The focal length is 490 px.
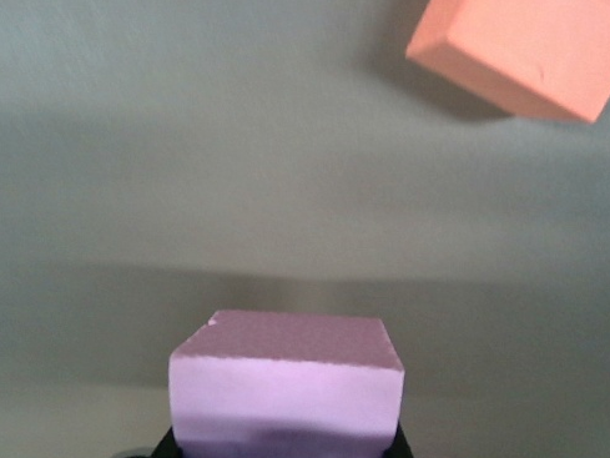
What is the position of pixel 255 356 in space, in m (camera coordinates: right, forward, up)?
(-0.012, 0.120, -0.032)

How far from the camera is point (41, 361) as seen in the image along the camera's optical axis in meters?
0.245

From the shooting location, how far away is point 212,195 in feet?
0.745

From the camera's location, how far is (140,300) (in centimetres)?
23.8

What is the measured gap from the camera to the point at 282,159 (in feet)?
0.734

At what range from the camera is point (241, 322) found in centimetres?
15.8

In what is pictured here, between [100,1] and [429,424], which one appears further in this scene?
[429,424]

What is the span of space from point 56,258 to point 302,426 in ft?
0.548

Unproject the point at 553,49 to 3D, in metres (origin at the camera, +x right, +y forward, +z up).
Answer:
(0.079, 0.153, 0.057)

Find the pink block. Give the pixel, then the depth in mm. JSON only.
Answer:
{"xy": [286, 433], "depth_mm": 119}

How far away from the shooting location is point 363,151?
0.735ft

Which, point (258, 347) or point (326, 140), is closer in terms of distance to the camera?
point (258, 347)

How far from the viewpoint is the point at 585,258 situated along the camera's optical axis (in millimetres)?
239

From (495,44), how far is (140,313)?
0.194 metres

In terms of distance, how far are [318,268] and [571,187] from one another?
0.423 feet

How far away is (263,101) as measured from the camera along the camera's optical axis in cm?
21.8

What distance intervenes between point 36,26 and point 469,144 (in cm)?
19.4

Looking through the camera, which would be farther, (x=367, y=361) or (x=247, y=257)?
(x=247, y=257)

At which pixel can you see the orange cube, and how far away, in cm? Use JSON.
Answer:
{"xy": [548, 21], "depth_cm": 15.1}
